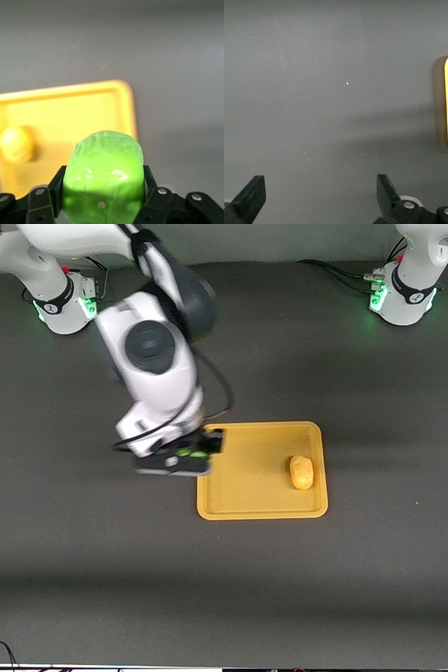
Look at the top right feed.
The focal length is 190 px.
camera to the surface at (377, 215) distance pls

The distance between the lens and the surface at (377, 215) is 564 mm.

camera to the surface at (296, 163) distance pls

The distance between the lens and the surface at (296, 163) is 538 mm.

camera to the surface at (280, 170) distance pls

The distance between the lens and the surface at (280, 170) is 542 mm.

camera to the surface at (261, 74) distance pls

The distance between the lens and the surface at (261, 74) is 496 mm.

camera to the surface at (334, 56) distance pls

The distance between the lens and the surface at (334, 56) is 487 mm.

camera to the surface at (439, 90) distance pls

The distance between the lens and the surface at (439, 90) is 501 mm.

